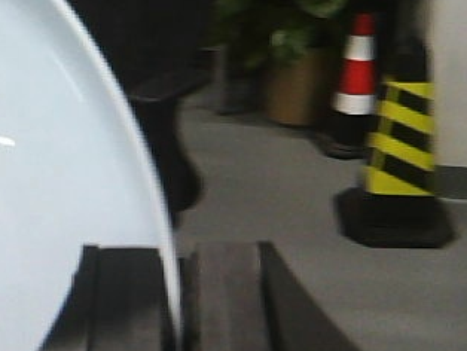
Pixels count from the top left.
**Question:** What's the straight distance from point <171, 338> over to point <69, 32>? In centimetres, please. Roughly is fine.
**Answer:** ~6 centimetres

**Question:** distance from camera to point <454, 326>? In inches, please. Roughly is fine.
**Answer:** ~72 inches

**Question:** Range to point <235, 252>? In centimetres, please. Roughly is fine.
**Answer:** ~11 centimetres

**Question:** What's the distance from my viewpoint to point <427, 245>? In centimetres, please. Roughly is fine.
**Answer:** ~215 centimetres

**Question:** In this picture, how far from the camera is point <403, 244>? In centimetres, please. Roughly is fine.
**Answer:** ~209 centimetres

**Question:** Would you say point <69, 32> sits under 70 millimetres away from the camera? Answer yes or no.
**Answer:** no

